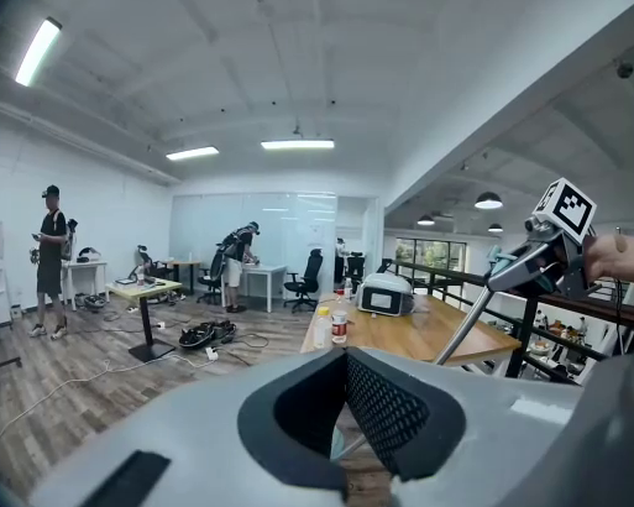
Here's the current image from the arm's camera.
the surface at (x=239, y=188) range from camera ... 4.3 meters
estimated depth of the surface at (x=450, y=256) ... 5.9 meters
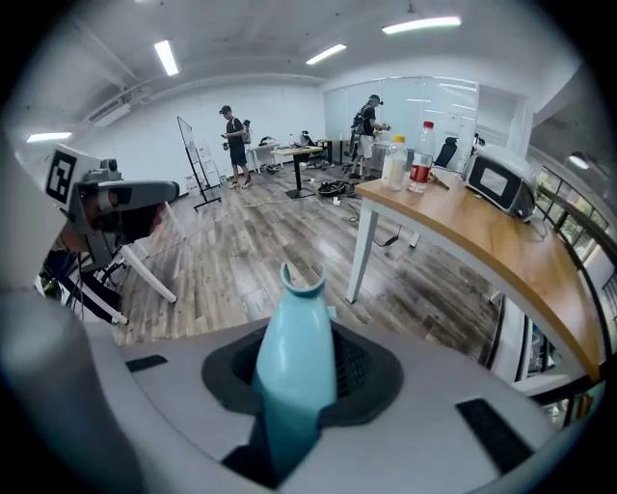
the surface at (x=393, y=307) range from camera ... 0.9 meters
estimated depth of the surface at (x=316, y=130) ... 4.4 meters
